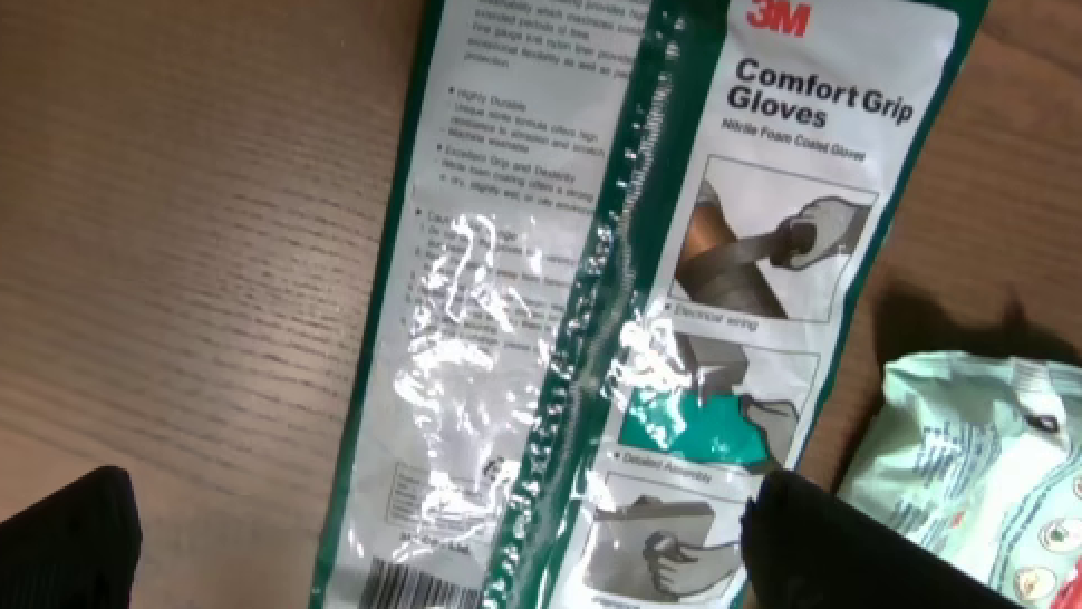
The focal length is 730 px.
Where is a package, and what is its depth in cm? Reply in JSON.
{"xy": [706, 10], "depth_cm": 17.8}
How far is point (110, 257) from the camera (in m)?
0.218
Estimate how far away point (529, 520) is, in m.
0.215
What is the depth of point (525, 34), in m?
0.182
